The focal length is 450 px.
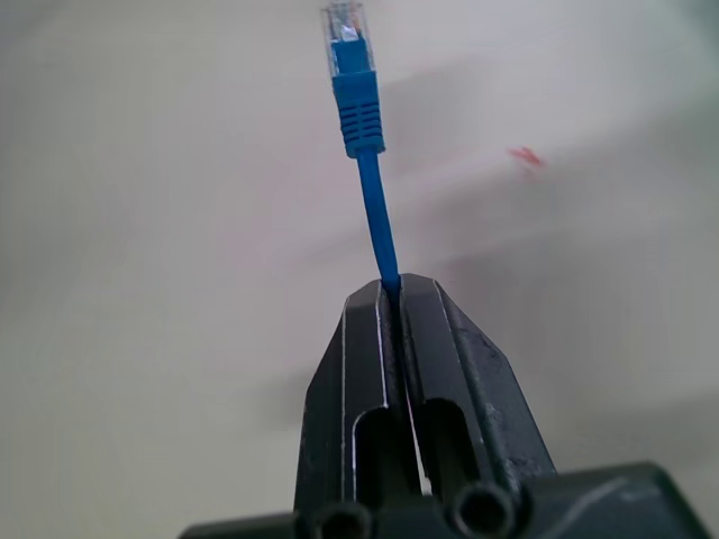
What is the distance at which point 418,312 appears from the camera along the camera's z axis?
7.8 cm

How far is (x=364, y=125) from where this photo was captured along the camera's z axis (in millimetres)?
96

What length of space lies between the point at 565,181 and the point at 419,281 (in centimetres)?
9.0

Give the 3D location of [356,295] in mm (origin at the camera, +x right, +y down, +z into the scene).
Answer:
(1, 5, 90)

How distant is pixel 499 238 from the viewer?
0.142 metres

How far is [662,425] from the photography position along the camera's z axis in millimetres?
115

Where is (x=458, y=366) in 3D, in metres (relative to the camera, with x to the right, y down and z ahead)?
(0.016, 0.015, 0.067)

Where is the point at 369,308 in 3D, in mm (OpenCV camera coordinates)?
(3, 7, 83)

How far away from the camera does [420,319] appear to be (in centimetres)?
7.7

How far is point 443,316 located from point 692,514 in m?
0.041

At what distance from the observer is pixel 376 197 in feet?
0.296

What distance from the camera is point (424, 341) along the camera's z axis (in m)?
0.072

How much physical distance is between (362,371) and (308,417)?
0.011 m

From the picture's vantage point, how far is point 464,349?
2.75 inches

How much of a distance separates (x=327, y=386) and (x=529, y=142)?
0.413ft

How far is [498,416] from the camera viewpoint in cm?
6.1

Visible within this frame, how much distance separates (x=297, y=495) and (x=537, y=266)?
0.105 metres
